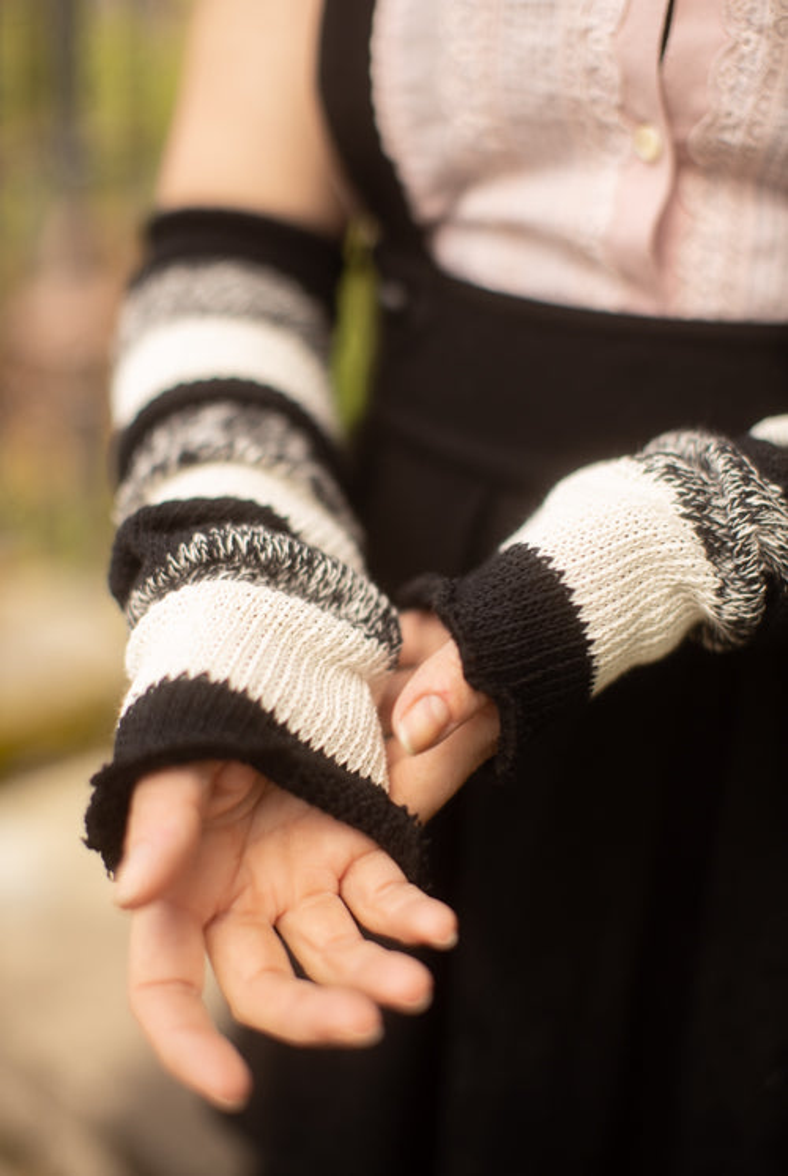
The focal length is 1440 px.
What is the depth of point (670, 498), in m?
0.522
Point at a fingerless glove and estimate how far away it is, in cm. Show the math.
Position in the image: (243, 532)
Opposite edges: (210, 210), (276, 782)
Size in the image = sqrt((276 - 210)^2 + (782 - 210)^2) = 576 px
Actual size ≈ 22.0 cm
Depth = focal length * actual size / size in the image = 1440 * 22.0 / 576 = 55.0 cm
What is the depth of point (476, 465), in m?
0.653
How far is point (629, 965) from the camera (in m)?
0.647
